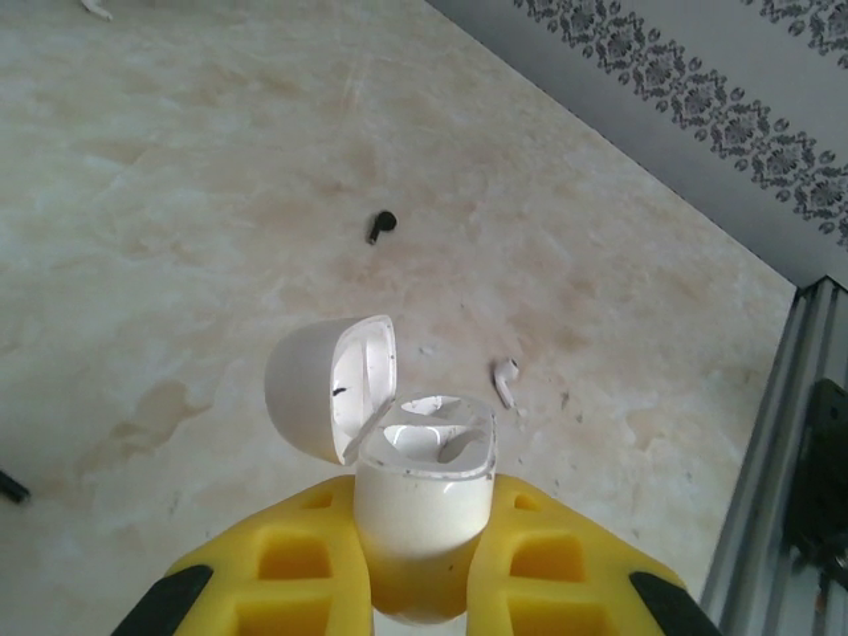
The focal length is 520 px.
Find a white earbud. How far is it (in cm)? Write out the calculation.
Location: (505, 371)
Edges: (506, 359), (506, 407)
Apparent span = 407 - 359 = 48 px
Real span ≈ 3.1 cm
Depth = focal length × real span / apparent span = 520 × 3.1 / 48 = 33.6 cm
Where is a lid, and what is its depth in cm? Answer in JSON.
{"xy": [331, 374], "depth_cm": 7.6}
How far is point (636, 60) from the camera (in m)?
0.641
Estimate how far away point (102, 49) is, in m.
0.401
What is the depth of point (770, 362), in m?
0.473
